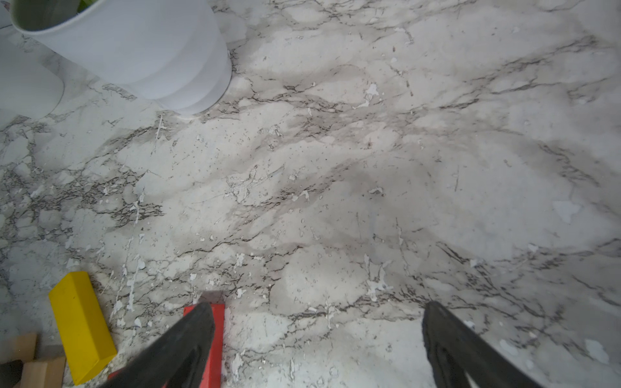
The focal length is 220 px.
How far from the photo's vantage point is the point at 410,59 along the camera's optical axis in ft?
0.677

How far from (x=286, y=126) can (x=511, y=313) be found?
22.1 centimetres

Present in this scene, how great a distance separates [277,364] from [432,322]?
129 millimetres

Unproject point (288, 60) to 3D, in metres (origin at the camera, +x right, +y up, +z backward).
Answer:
(-0.025, 0.135, -0.238)

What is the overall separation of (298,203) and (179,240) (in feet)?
0.405

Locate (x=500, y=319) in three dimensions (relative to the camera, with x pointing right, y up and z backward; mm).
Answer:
(125, -79, -144)

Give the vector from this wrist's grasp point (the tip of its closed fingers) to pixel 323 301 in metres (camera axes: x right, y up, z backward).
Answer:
(0.008, -0.029, -0.076)

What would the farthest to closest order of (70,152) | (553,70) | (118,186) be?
1. (70,152)
2. (118,186)
3. (553,70)

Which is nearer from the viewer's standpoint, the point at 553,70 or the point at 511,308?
the point at 511,308

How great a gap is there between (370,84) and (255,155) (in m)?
0.129

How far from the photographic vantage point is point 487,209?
0.530 ft

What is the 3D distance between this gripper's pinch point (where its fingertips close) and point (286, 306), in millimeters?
91

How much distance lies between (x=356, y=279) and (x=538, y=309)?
11.6 centimetres

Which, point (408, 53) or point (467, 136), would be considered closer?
point (467, 136)

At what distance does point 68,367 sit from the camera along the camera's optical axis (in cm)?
19.0

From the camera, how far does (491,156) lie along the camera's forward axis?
0.170 metres

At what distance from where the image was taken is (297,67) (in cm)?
23.4

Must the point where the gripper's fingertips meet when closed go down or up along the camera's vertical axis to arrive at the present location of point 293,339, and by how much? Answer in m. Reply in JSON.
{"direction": "down", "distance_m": 0.055}

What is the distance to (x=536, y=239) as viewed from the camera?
15.0 cm

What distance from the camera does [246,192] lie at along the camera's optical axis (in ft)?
0.689

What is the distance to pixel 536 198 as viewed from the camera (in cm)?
15.6

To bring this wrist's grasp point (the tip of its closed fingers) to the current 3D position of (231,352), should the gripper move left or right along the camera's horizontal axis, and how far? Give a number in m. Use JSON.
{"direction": "left", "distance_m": 0.066}

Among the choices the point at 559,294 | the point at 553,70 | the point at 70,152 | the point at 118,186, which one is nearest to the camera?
the point at 559,294

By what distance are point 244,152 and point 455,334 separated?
0.677ft

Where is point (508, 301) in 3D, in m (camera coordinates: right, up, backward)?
(0.132, -0.068, -0.145)

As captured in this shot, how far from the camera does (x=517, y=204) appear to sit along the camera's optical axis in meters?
0.158
